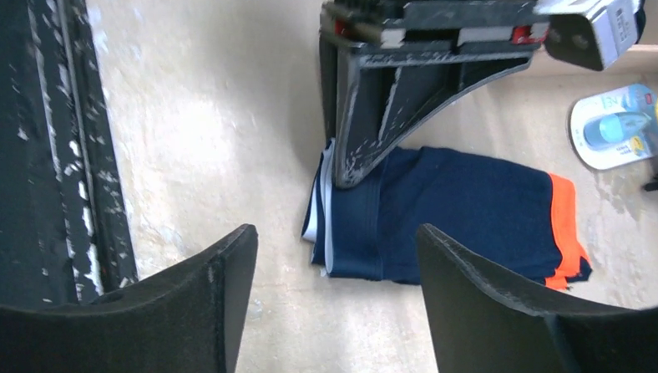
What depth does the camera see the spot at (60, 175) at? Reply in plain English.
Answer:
The spot at (60, 175) sits 17.5 cm from the camera.
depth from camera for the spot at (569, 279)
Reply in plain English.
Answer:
The spot at (569, 279) lies at roughly 26.3 cm from the camera.
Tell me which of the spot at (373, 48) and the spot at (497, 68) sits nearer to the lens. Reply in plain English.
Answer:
Of the spot at (373, 48) and the spot at (497, 68), the shallower in depth is the spot at (373, 48).
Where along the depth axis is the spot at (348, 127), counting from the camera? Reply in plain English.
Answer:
The distance between the lens and the spot at (348, 127) is 18.9 cm.
